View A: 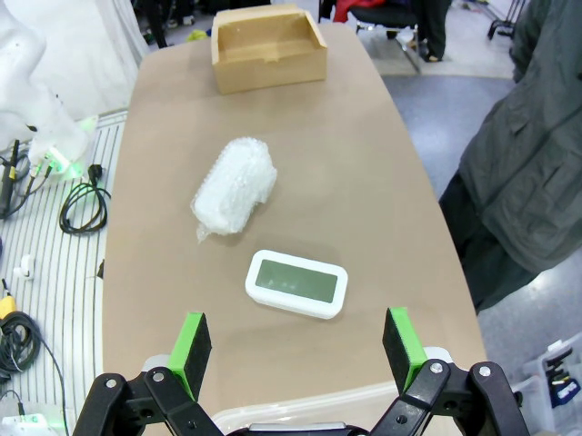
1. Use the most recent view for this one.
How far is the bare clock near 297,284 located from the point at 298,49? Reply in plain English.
Roughly 607 mm.
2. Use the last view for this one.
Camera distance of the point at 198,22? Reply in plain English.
Approximately 2434 mm.
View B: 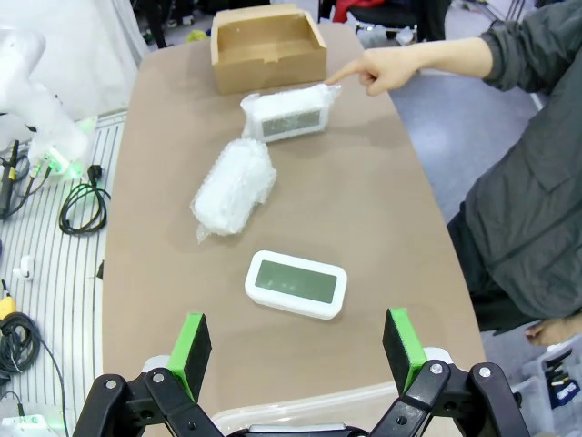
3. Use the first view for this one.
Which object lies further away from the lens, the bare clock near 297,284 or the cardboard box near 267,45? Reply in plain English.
I think the cardboard box.
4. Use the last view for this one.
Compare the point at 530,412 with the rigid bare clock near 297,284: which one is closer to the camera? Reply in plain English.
The rigid bare clock near 297,284 is nearer the lens.
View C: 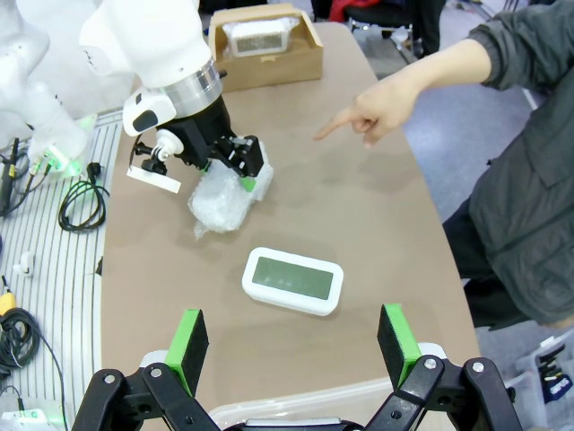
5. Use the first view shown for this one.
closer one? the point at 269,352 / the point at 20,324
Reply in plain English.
The point at 269,352 is closer.
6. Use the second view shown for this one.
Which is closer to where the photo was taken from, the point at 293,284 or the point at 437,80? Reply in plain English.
That would be the point at 293,284.
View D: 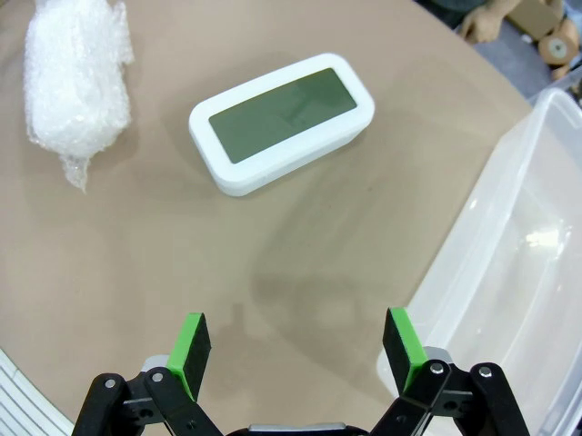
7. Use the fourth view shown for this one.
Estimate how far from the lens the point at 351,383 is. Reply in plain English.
It's roughly 256 mm from the lens.
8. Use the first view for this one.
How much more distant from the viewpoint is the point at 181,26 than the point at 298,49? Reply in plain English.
Looks like 1670 mm.
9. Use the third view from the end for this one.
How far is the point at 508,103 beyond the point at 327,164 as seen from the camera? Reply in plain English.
My estimate is 1412 mm.
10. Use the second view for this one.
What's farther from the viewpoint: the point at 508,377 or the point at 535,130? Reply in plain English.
I'd go with the point at 508,377.
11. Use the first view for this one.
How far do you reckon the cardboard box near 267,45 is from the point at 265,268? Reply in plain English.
Around 615 mm.
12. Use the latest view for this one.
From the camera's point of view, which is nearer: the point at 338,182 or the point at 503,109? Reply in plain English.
The point at 338,182 is closer.
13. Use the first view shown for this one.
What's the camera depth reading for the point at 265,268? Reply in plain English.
Somewhere near 455 mm.
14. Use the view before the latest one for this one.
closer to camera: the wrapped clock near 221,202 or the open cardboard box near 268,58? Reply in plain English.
The wrapped clock is closest.
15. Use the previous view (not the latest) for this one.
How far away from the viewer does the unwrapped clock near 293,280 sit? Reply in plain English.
It's about 443 mm away.
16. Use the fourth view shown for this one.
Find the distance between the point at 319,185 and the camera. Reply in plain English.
It's about 276 mm away.
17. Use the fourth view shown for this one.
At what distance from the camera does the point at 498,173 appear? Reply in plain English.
That's 244 mm.
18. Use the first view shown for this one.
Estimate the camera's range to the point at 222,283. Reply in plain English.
That's 496 mm.
